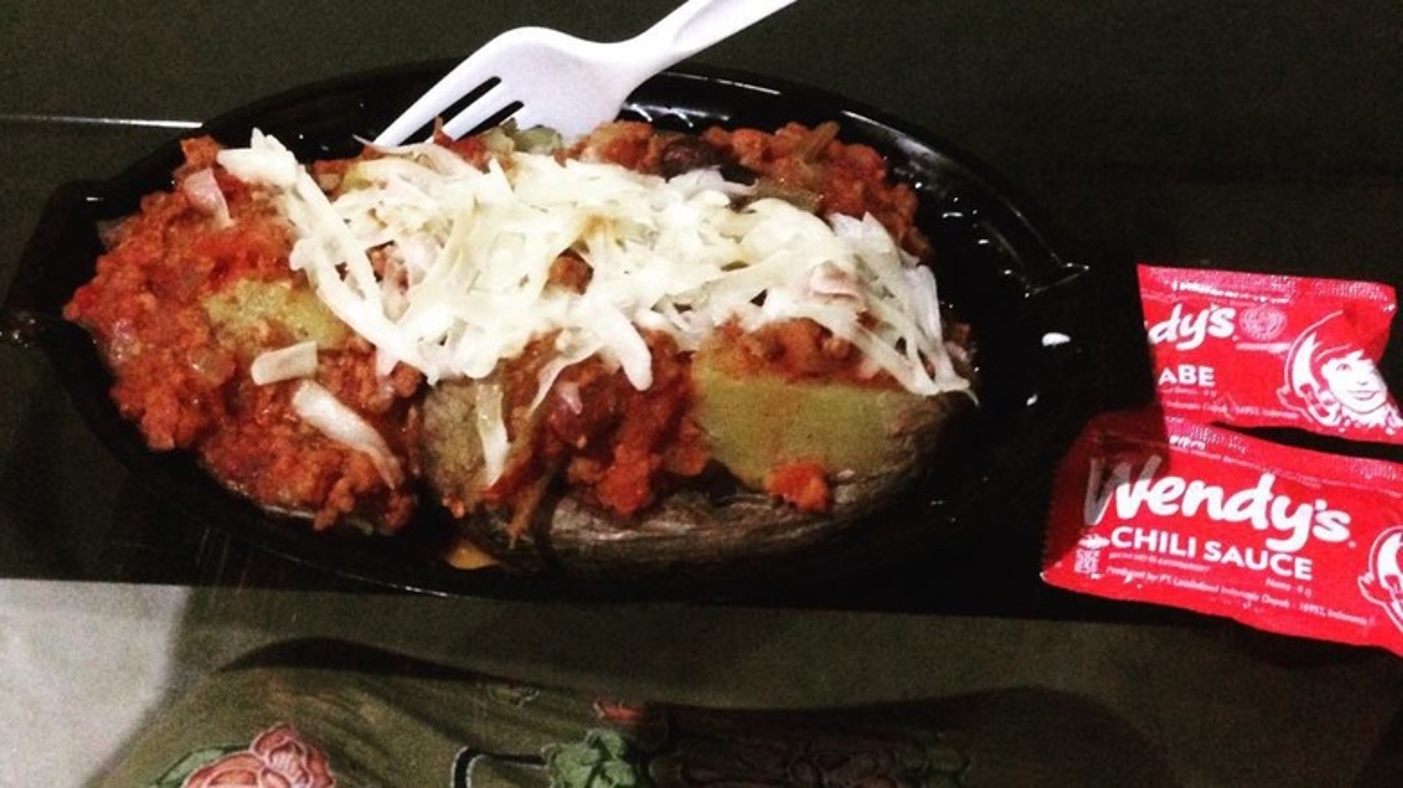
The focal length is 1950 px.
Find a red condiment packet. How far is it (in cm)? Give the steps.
Position in the image: (1272, 349)
Opposite edges: (1144, 319), (1382, 376)
Size in pixels = sqrt((1382 - 1144)^2 + (376 - 319)^2) = 245 px
True size ≈ 4.6 cm
Distance = focal length * true size / size in pixels = 1950 * 4.6 / 245 = 36.6 cm
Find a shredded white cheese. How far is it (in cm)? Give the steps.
Position in the image: (625, 245)
Opposite edges: (220, 159), (938, 304)
Size in pixels = sqrt((938 - 220)^2 + (304 - 159)^2) = 732 px
True size ≈ 11.7 cm
Distance = focal length * true size / size in pixels = 1950 * 11.7 / 732 = 31.2 cm
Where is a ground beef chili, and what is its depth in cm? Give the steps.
Position in the image: (547, 439)
Opposite edges: (108, 360), (921, 252)
Size in pixels = sqrt((921 - 108)^2 + (360 - 252)^2) = 820 px
True size ≈ 13.1 cm
Distance = focal length * true size / size in pixels = 1950 * 13.1 / 820 = 31.2 cm
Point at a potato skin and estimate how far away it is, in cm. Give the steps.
Position in the image: (698, 506)
Opposite edges: (461, 522), (936, 474)
Size in pixels = sqrt((936 - 461)^2 + (522 - 474)^2) = 477 px
True size ≈ 7.6 cm
Distance = focal length * true size / size in pixels = 1950 * 7.6 / 477 = 31.1 cm
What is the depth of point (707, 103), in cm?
37.4
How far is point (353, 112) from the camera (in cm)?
36.7
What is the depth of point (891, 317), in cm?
31.2
